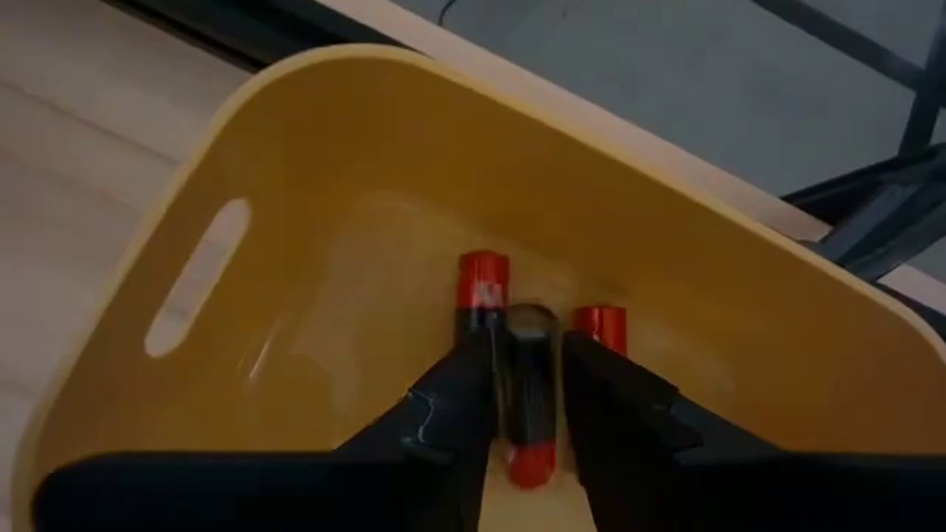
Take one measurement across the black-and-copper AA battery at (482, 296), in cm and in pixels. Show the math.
Physical size ≈ 1.3 cm
Edges: (456, 295), (507, 298)
Size in the image = √((507 − 456)² + (298 − 295)²) = 51 px
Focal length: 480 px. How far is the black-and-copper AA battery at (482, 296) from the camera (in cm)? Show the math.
Depth = focal length × physical size / size in the image = 480 × 1.3 / 51 = 12.2 cm
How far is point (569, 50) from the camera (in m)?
1.00
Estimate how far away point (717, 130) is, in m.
1.03
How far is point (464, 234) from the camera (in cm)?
13.7
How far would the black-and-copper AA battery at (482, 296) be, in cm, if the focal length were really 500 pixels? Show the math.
Depth = focal length × physical size / size in the image = 500 × 1.3 / 51 = 12.7 cm
